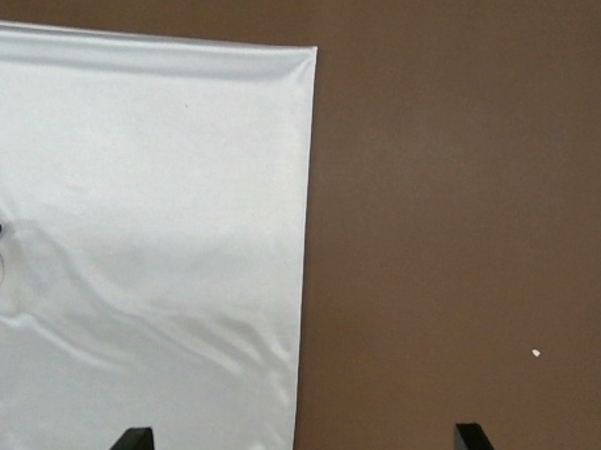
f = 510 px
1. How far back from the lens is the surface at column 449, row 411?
Roughly 62.6 cm from the viewpoint.
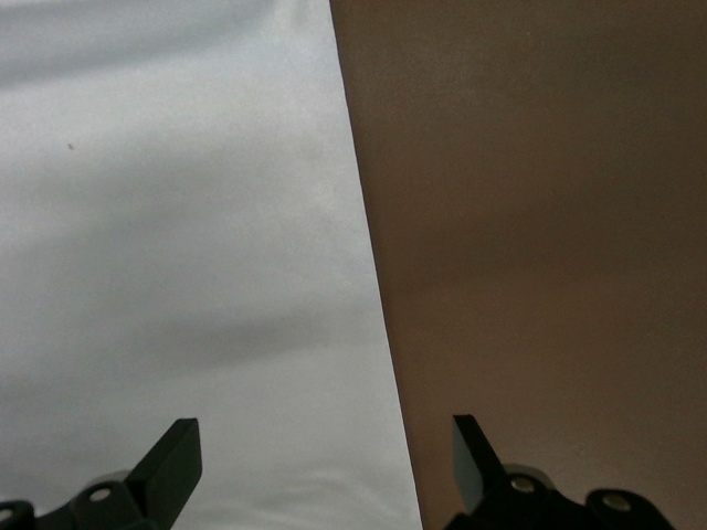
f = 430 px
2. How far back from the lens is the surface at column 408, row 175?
Roughly 25.1 cm from the viewpoint.
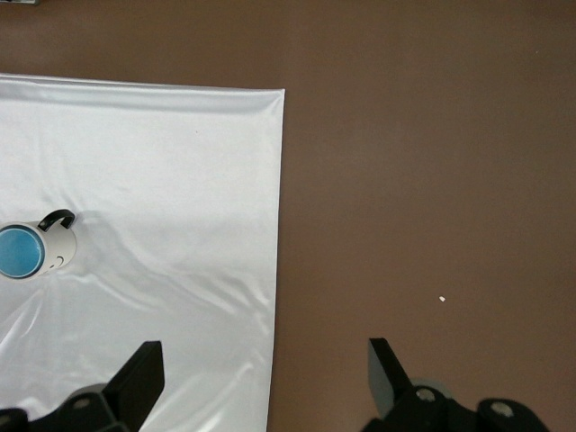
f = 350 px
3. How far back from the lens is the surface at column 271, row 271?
Roughly 62.3 cm from the viewpoint.
